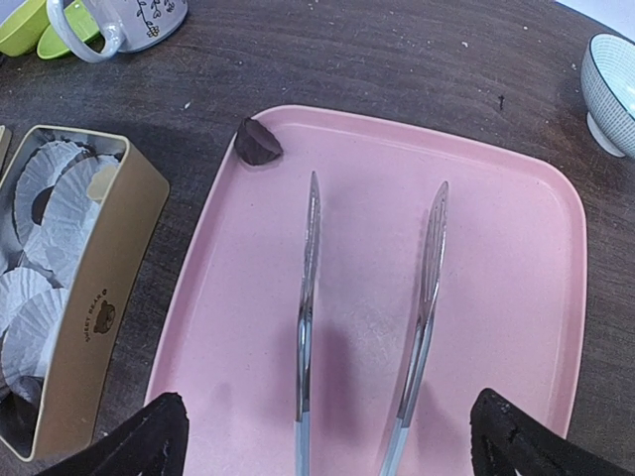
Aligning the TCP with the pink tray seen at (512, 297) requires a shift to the right.
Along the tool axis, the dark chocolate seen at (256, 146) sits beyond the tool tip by 11.6 cm.
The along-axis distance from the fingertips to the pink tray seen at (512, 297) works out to 7.3 cm.
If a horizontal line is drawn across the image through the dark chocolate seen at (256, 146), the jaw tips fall below it.
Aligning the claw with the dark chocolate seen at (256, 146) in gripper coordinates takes 3.7 cm to the left and 6.1 cm up.
